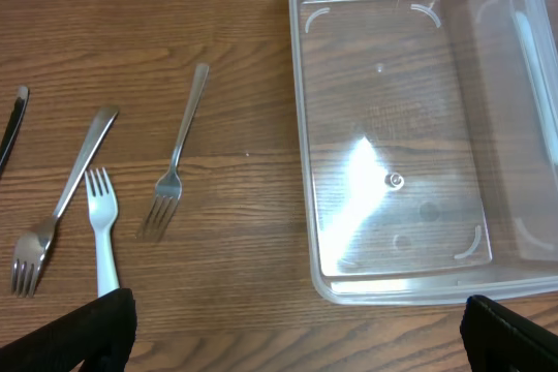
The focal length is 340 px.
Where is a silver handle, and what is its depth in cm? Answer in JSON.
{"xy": [107, 112], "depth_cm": 32.5}
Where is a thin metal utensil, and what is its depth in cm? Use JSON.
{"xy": [158, 216], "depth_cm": 30.3}
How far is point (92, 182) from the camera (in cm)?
30.6
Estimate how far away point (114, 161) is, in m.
0.314
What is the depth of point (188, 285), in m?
0.290
